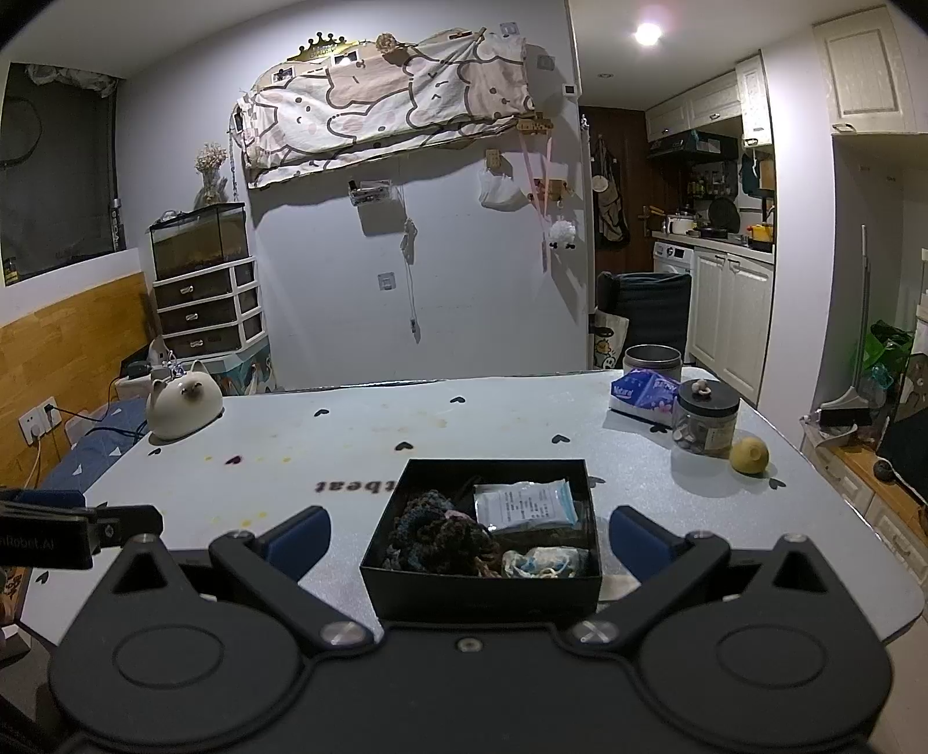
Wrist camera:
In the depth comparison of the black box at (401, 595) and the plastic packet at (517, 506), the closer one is the black box.
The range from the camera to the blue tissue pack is 639 millimeters.
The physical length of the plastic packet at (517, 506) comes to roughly 95 millimeters.
